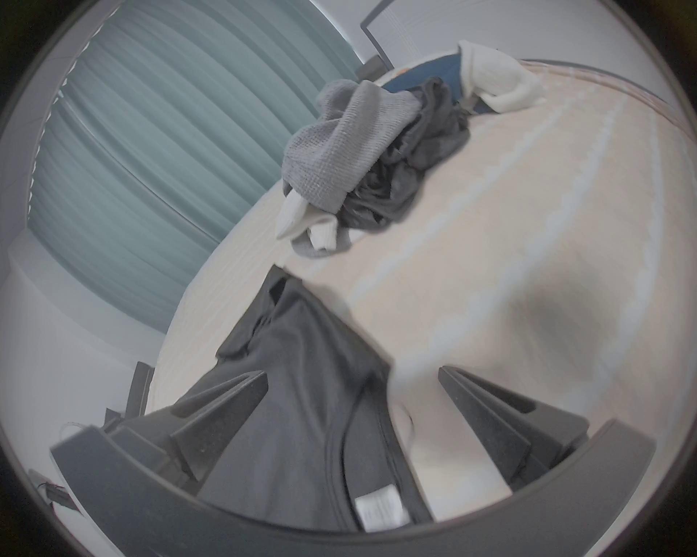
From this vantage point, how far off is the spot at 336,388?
11.4 centimeters
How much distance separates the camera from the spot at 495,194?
12.6 centimeters
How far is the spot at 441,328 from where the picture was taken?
10.6 centimeters
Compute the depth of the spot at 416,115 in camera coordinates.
14.5 centimeters
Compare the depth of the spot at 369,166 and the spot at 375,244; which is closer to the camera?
The spot at 369,166
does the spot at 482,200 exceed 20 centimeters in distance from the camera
No
